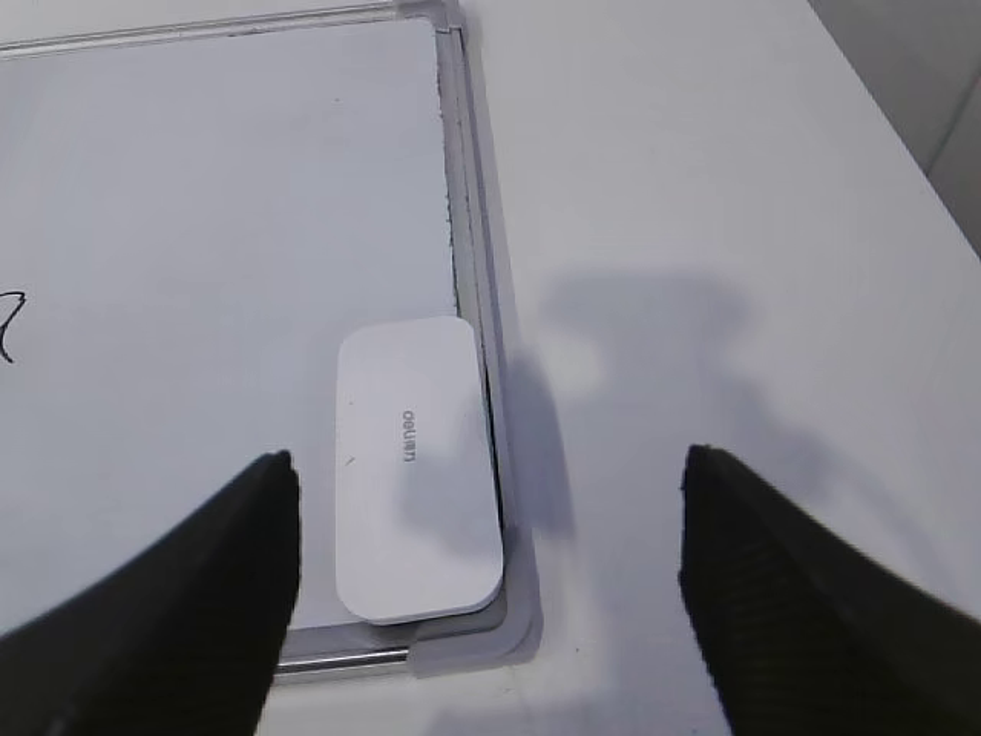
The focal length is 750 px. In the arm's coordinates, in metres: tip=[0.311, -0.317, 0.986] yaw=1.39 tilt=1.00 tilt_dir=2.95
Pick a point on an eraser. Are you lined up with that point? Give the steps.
Eraser: pixel (417, 469)
Spot straight below the gripper: (467, 687)
Error right in the image ≈ -0.020 m
Error up in the image ≈ 0.073 m
Image right, in the arm's axes = (cos(yaw), sin(yaw)) = (cos(1.39), sin(1.39)) = (0.180, 0.984)
Image up, in the arm's axes = (-sin(yaw), cos(yaw)) = (-0.984, 0.180)
Move = error right * image right + error up * image up = -0.020 * (0.180, 0.984) + 0.073 * (-0.984, 0.180) = (-0.075, -0.007) m
Target = tip + move = (0.311, -0.317) + (-0.075, -0.007) = (0.236, -0.324) m
Length of the move = sqrt((-0.075)^2 + (-0.007)^2) = 0.075 m
Lined up (within 0.02 m)? 0.075 >= 0.02, so no
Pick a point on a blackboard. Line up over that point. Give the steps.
Blackboard: pixel (229, 183)
Spot straight below the gripper: (467, 687)
Error right in the image ≈ -0.140 m
Error up in the image ≈ 0.278 m
Image right, in the arm's axes = (cos(yaw), sin(yaw)) = (cos(1.39), sin(1.39)) = (0.180, 0.984)
Image up, in the arm's axes = (-sin(yaw), cos(yaw)) = (-0.984, 0.180)
Move = error right * image right + error up * image up = -0.140 * (0.180, 0.984) + 0.278 * (-0.984, 0.180) = (-0.299, -0.088) m
Target = tip + move = (0.311, -0.317) + (-0.299, -0.088) = (0.012, -0.405) m
Length of the move = sqrt((-0.299)^2 + (-0.088)^2) = 0.312 m
Lined up already (within 0.02 m)? 0.312 >= 0.02, so no
